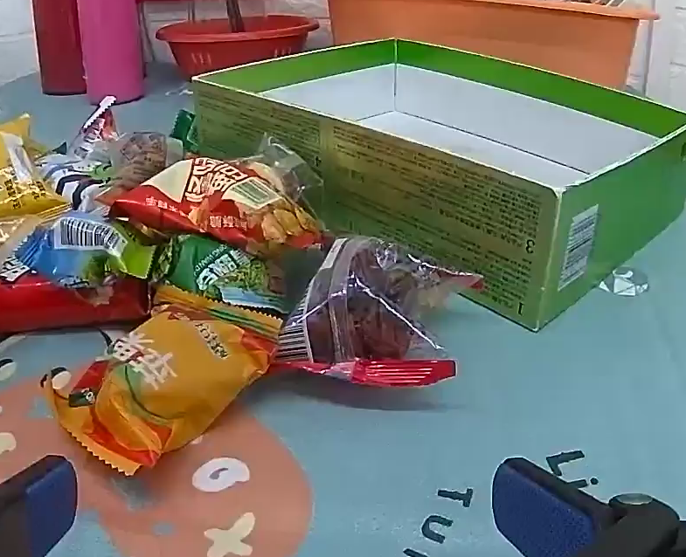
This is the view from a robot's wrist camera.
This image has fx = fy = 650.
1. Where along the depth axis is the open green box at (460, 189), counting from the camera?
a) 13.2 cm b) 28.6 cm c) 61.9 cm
b)
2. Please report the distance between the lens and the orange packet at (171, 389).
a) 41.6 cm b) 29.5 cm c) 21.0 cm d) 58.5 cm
c)
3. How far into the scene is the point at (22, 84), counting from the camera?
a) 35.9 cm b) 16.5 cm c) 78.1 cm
c)
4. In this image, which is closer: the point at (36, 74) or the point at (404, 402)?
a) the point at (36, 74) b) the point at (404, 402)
b)
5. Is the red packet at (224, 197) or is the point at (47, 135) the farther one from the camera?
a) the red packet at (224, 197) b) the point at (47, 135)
b)
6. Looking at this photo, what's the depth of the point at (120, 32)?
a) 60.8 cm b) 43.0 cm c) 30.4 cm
a)
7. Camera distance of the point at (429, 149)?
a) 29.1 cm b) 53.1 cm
a)
